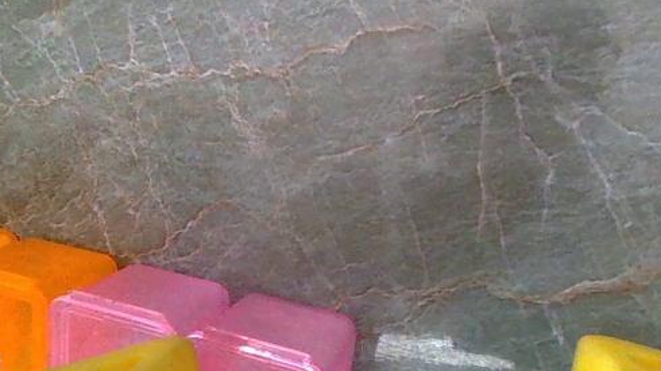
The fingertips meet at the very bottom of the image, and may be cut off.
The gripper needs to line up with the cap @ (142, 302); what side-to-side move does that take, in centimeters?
left by 4.7
